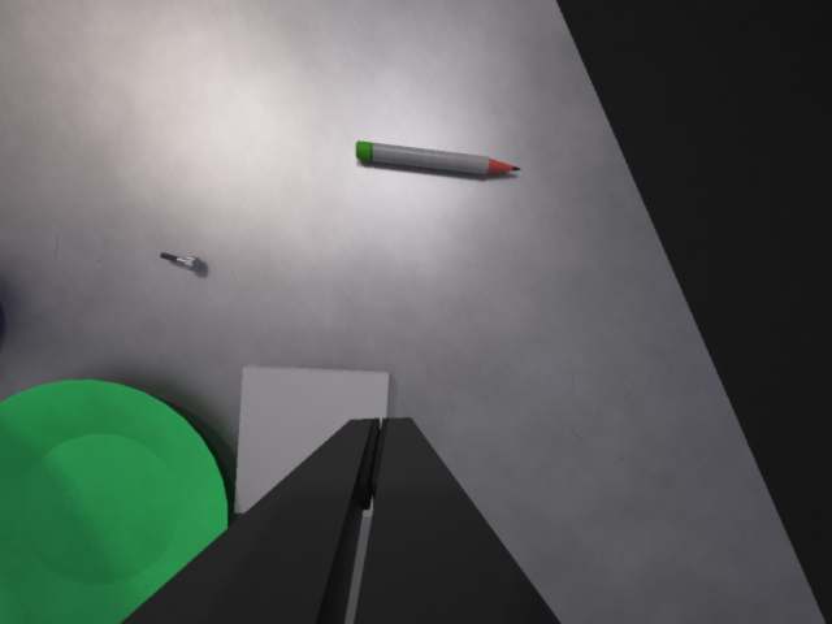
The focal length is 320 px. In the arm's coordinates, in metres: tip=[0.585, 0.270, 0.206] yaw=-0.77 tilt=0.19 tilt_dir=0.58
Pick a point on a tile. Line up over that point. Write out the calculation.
Tile: pixel (297, 420)
Going straight down, the gripper lands at: (392, 358)
Error right in the image ≈ -0.063 m
Error up in the image ≈ -0.037 m
Image right, in the arm's axes = (cos(yaw), sin(yaw)) = (cos(-0.77), sin(-0.77)) = (0.718, -0.696)
Image up, in the arm's axes = (-sin(yaw), cos(yaw)) = (0.696, 0.718)
Move = error right * image right + error up * image up = -0.063 * (0.718, -0.696) + (-0.037) * (0.696, 0.718) = (-0.071, 0.017) m
Goal = tip + move = (0.585, 0.270) + (-0.071, 0.017) = (0.514, 0.287) m
Length of the move = sqrt((-0.071)^2 + 0.017^2) = 0.073 m
Lined up before the move (within 0.02 m)? 0.073 >= 0.02, so no
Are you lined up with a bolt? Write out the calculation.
Bolt: pixel (189, 263)
Going straight down, the gripper lands at: (392, 358)
Error right in the image ≈ -0.128 m
Error up in the image ≈ 0.066 m
Image right, in the arm's axes = (cos(yaw), sin(yaw)) = (cos(-0.77), sin(-0.77)) = (0.718, -0.696)
Image up, in the arm's axes = (-sin(yaw), cos(yaw)) = (0.696, 0.718)
Move = error right * image right + error up * image up = -0.128 * (0.718, -0.696) + 0.066 * (0.696, 0.718) = (-0.046, 0.136) m
Goal = tip + move = (0.585, 0.270) + (-0.046, 0.136) = (0.539, 0.406) m
Length of the move = sqrt((-0.046)^2 + 0.136^2) = 0.144 m
Lined up (within 0.02 m)? 0.144 >= 0.02, so no
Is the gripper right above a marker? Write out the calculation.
Marker: pixel (429, 157)
Going straight down, the gripper lands at: (392, 358)
Error right in the image ≈ 0.028 m
Error up in the image ≈ 0.133 m
Image right, in the arm's axes = (cos(yaw), sin(yaw)) = (cos(-0.77), sin(-0.77)) = (0.718, -0.696)
Image up, in the arm's axes = (-sin(yaw), cos(yaw)) = (0.696, 0.718)
Move = error right * image right + error up * image up = 0.028 * (0.718, -0.696) + 0.133 * (0.696, 0.718) = (0.113, 0.076) m
Goal = tip + move = (0.585, 0.270) + (0.113, 0.076) = (0.698, 0.346) m
Length of the move = sqrt(0.113^2 + 0.076^2) = 0.136 m
Lined up (within 0.02 m)? 0.136 >= 0.02, so no
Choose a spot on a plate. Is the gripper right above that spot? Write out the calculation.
Plate: pixel (98, 501)
Going straight down, the gripper lands at: (392, 358)
Error right in the image ≈ -0.194 m
Error up in the image ≈ -0.086 m
Image right, in the arm's axes = (cos(yaw), sin(yaw)) = (cos(-0.77), sin(-0.77)) = (0.718, -0.696)
Image up, in the arm's axes = (-sin(yaw), cos(yaw)) = (0.696, 0.718)
Move = error right * image right + error up * image up = -0.194 * (0.718, -0.696) + (-0.086) * (0.696, 0.718) = (-0.199, 0.073) m
Goal = tip + move = (0.585, 0.270) + (-0.199, 0.073) = (0.386, 0.343) m
Length of the move = sqrt((-0.199)^2 + 0.073^2) = 0.212 m
Lined up (within 0.02 m)? 0.212 >= 0.02, so no
